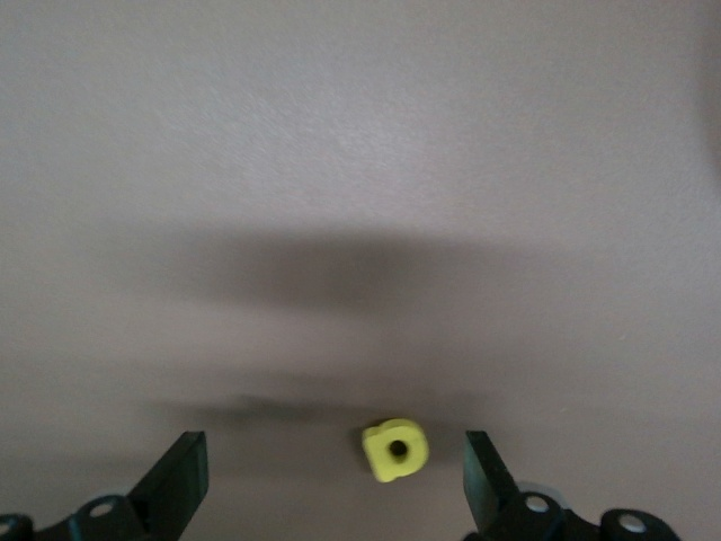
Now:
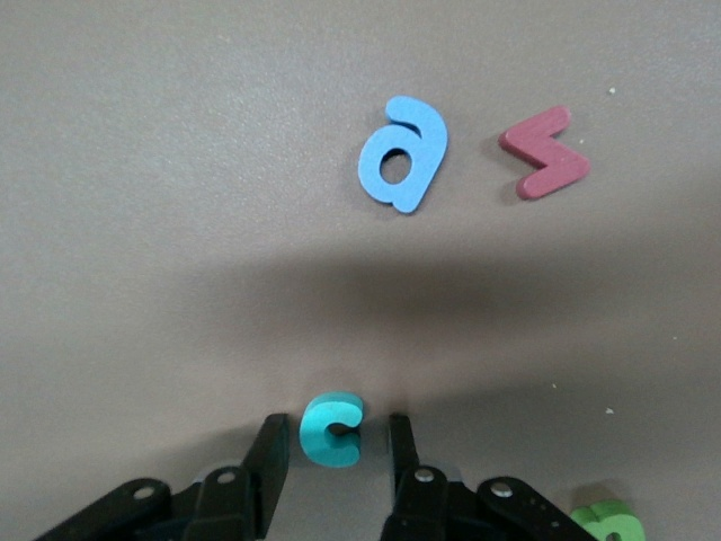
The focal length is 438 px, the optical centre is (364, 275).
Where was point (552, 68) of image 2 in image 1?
out of view
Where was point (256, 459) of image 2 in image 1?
on the gripper
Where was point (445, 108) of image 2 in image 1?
out of view
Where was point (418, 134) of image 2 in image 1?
out of view
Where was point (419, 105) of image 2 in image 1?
out of view
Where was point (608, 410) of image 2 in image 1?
out of view
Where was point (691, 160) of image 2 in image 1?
out of view
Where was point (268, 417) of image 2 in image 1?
on the gripper
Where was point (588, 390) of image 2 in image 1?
out of view
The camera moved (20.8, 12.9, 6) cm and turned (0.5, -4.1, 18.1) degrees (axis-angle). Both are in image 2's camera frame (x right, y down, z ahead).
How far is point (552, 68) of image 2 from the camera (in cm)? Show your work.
Same point in image 1: out of view, so can't triangulate
Estimated depth ≈ 14.3 cm
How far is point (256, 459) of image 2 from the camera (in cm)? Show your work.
Same point in image 1: it moves with the camera, so can't triangulate
Estimated depth ≈ 12.9 cm
